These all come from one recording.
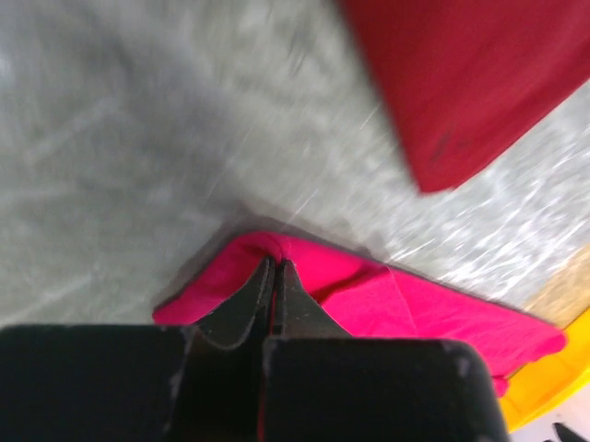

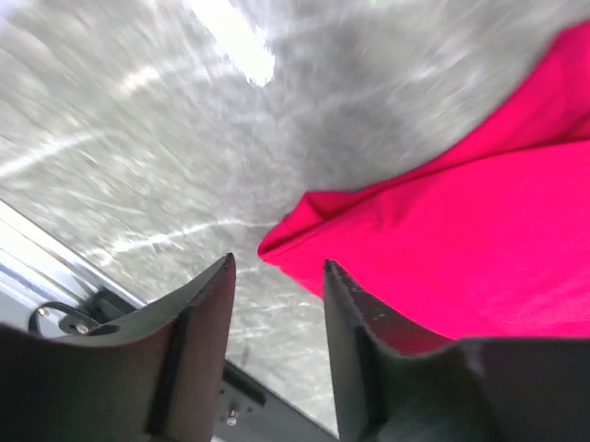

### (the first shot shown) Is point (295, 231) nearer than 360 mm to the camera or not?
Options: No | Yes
Yes

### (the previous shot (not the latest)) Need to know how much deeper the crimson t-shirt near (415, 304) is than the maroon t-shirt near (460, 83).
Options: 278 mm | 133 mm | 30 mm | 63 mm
133 mm

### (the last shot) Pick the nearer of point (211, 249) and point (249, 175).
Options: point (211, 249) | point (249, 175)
point (249, 175)

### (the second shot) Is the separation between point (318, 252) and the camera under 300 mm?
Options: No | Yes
Yes

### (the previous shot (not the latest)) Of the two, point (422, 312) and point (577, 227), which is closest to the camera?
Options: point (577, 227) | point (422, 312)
point (422, 312)

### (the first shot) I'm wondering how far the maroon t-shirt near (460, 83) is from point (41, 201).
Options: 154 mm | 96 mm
154 mm

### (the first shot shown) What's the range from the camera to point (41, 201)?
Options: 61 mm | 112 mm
112 mm

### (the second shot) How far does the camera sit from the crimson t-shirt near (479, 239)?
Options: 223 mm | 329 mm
223 mm

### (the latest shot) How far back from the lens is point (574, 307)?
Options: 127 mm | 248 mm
248 mm

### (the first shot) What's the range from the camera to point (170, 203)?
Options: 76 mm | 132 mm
132 mm

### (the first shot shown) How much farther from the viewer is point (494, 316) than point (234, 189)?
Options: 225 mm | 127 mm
225 mm

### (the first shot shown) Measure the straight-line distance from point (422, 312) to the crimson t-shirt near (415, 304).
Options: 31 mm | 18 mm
18 mm

